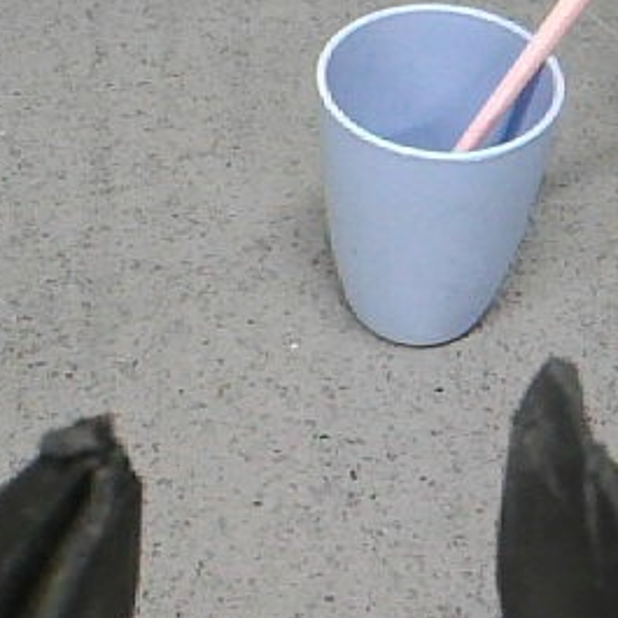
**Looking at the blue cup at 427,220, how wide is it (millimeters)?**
70 mm

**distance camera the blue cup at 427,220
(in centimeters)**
About 35.7 cm from the camera.

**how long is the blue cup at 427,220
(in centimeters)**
11.8 cm, roughly.

